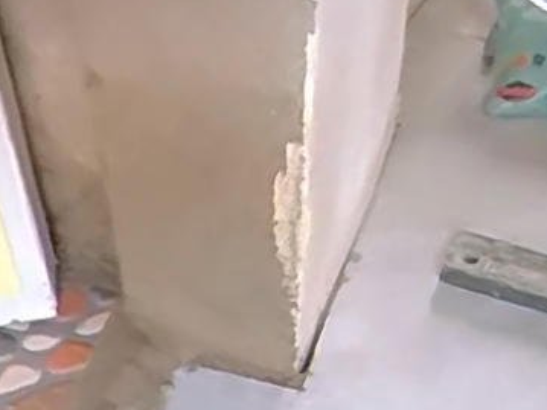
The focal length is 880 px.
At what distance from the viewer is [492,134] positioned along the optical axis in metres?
0.560

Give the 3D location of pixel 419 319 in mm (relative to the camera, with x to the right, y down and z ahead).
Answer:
(76, 59, 449)

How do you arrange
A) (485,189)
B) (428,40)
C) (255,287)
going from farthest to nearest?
(428,40) → (485,189) → (255,287)

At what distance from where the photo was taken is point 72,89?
1.213 feet

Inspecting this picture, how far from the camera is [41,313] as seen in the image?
41.1 cm

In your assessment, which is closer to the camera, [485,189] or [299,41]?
[299,41]

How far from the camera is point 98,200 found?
1.396 ft

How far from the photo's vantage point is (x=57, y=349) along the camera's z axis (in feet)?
1.335

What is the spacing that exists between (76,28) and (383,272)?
0.702 ft

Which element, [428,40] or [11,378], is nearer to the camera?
[11,378]

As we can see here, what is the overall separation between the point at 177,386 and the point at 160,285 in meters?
0.049

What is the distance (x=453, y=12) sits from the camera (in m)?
0.698

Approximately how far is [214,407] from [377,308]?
0.102m

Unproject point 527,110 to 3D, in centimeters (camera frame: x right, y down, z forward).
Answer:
(17.1, -6.4, 58.2)

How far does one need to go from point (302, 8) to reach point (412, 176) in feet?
0.846

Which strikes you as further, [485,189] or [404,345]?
[485,189]

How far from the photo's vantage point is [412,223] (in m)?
0.502

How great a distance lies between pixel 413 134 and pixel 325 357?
8.01 inches

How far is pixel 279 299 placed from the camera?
382mm

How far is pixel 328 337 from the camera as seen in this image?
43.3 centimetres

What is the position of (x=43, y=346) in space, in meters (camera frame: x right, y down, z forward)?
(-0.104, 0.065, 0.409)

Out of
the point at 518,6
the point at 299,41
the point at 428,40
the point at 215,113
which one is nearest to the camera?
the point at 299,41

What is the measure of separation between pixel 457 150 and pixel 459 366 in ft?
0.556
